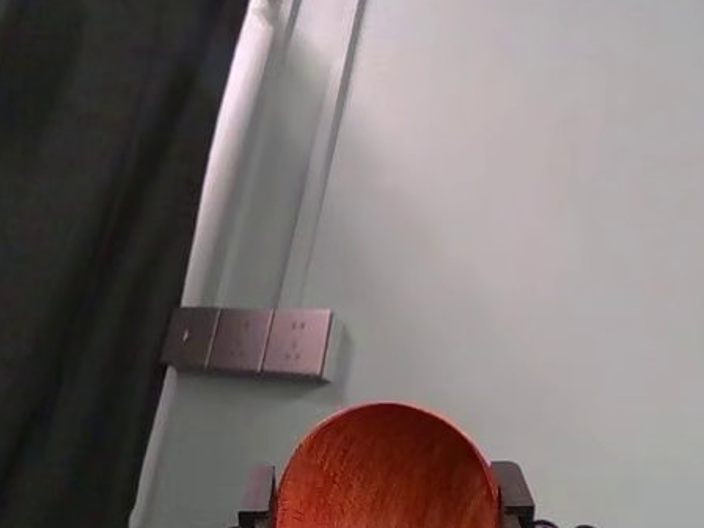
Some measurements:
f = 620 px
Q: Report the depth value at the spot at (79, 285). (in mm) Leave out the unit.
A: 823
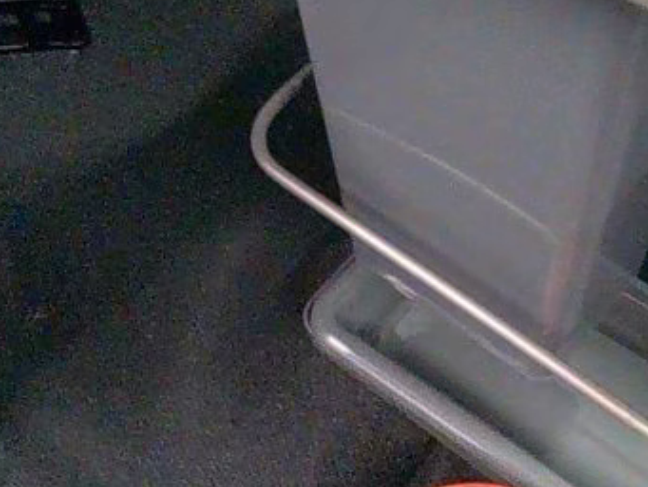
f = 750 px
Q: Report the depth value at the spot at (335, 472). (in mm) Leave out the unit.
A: 199
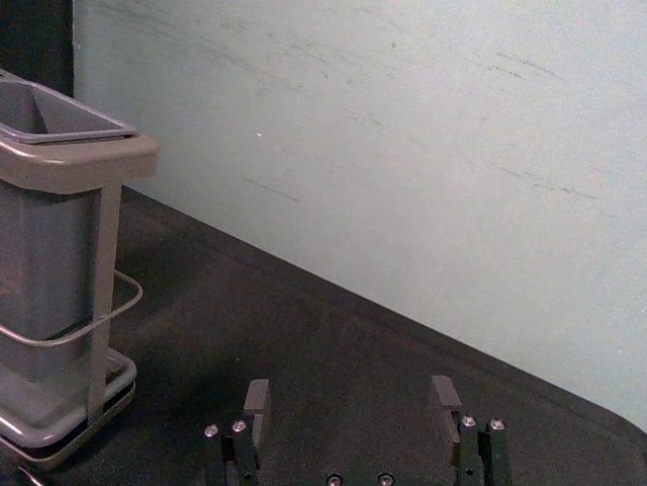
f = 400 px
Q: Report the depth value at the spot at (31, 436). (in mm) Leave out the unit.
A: 188
